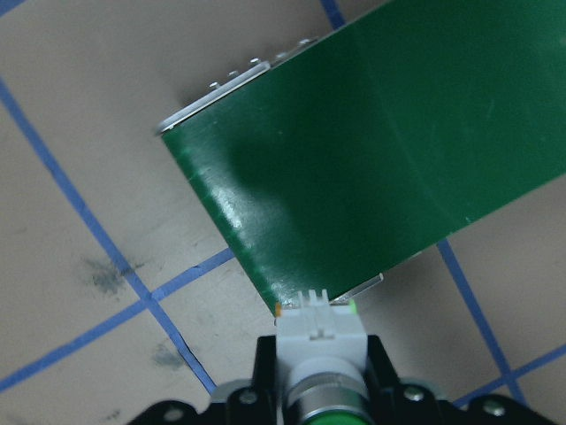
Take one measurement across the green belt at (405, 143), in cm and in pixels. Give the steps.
Actual size: about 14.9 cm
Edges: (340, 29), (455, 231)
Apparent size = sqrt((455 - 340)^2 + (231 - 29)^2) = 232 px
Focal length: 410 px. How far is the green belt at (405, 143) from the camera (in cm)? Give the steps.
Distance = focal length * actual size / apparent size = 410 * 14.9 / 232 = 26.3 cm
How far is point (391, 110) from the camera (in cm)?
25.5
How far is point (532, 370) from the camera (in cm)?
38.8
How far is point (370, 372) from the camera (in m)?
0.135
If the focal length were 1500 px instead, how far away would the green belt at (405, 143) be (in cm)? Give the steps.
Distance = focal length * actual size / apparent size = 1500 * 14.9 / 232 = 96.3 cm
